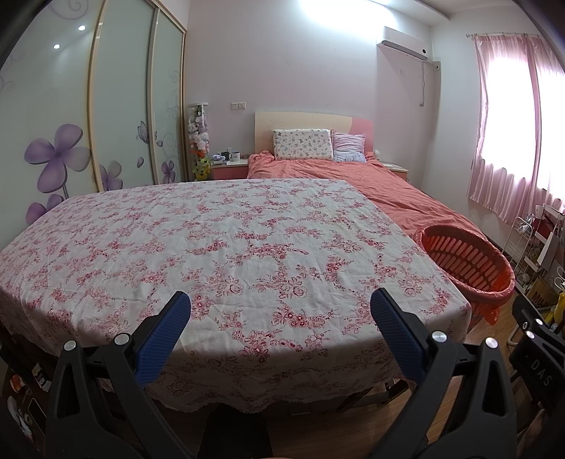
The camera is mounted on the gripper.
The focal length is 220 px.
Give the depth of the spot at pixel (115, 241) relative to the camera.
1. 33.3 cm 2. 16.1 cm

1.

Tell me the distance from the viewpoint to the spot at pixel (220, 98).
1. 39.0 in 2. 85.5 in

2.

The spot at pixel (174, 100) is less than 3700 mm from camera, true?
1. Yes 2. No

1.

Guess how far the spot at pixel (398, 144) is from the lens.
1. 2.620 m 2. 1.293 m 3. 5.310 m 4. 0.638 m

1.

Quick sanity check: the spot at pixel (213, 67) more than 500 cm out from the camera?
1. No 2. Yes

1.

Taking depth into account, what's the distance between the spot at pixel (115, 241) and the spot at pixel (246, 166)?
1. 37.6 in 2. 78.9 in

2.

